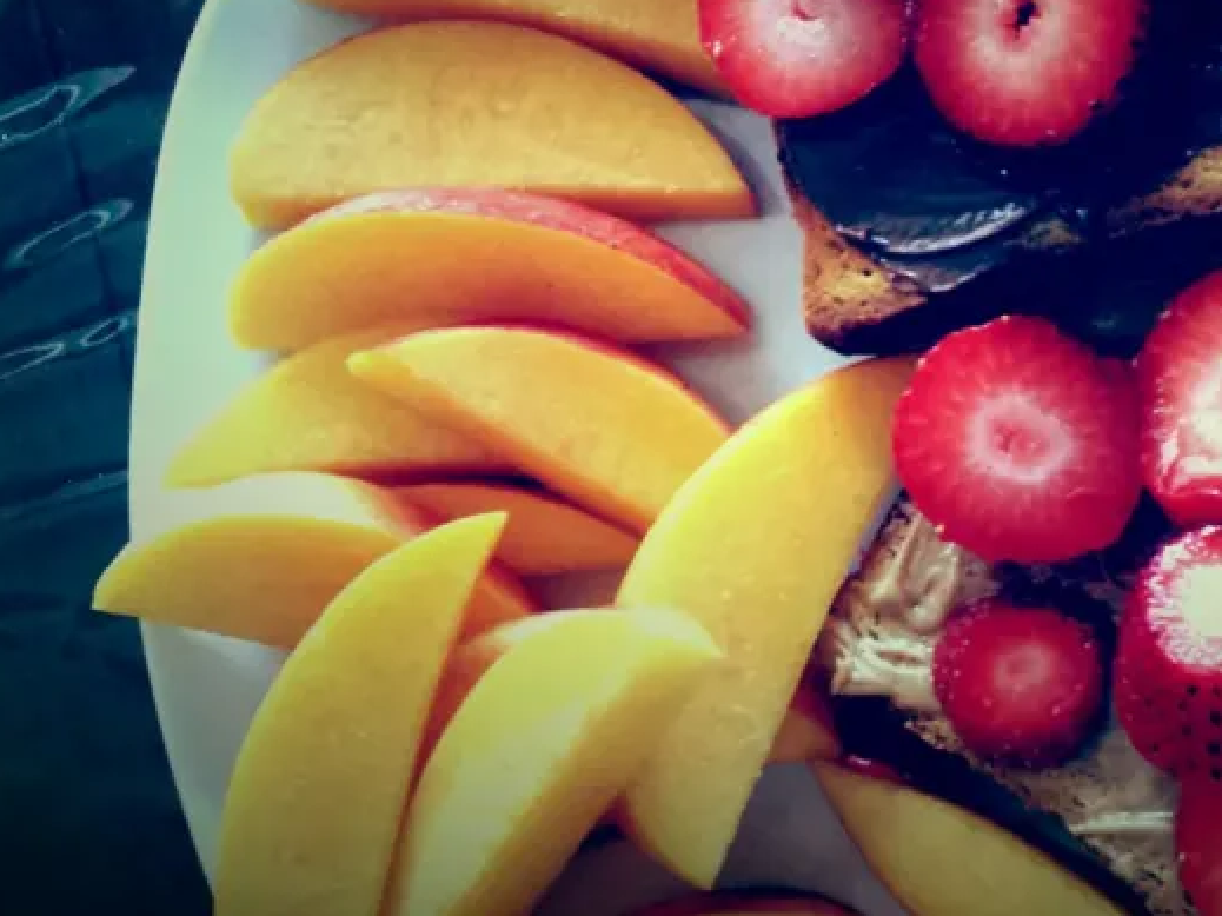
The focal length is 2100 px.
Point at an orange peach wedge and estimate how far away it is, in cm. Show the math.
Pixel: (474, 274)
Edges: (243, 269), (742, 302)
Size in the image = sqrt((742 - 243)**2 + (302 - 269)**2) = 500 px
Actual size ~ 6.5 cm
Distance from the camera = focal length * actual size / size in the image = 2100 * 6.5 / 500 = 27.3 cm
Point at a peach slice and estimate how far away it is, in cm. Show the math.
Pixel: (754, 594)
Edges: (660, 863), (844, 368)
Size in the image = sqrt((844 - 660)**2 + (863 - 368)**2) = 528 px
Actual size ~ 6.6 cm
Distance from the camera = focal length * actual size / size in the image = 2100 * 6.6 / 528 = 26.2 cm
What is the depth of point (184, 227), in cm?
29.4
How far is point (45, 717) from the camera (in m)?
0.30
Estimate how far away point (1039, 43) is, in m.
0.25
